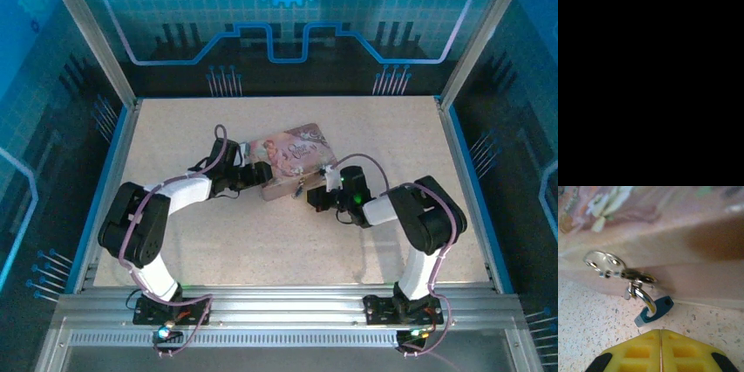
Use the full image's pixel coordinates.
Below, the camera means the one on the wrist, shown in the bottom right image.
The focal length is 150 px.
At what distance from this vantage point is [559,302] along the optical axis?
24.5 cm

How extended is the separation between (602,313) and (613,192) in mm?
133

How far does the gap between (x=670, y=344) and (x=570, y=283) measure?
22.9 cm

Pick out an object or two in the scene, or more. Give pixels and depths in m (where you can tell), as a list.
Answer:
- tin (689, 244)
- table (573, 314): 0.207 m
- padlock (655, 310)

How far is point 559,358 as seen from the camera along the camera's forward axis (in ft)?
0.603

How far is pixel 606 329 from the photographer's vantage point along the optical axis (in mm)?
158

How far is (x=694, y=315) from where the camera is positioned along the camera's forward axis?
111 millimetres

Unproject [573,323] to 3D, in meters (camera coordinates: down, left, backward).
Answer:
(0.057, 0.100, -0.198)

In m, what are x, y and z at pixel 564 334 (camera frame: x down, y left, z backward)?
(0.072, 0.111, -0.198)

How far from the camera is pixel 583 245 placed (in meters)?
0.070

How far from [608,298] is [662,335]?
11.1 centimetres

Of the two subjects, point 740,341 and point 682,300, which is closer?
point 740,341

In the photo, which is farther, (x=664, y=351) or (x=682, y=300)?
(x=682, y=300)

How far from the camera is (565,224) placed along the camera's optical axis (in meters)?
0.094

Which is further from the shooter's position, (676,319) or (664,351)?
(676,319)

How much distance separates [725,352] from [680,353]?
0.037 m

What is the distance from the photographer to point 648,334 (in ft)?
0.272

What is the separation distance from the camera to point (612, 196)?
0.232ft
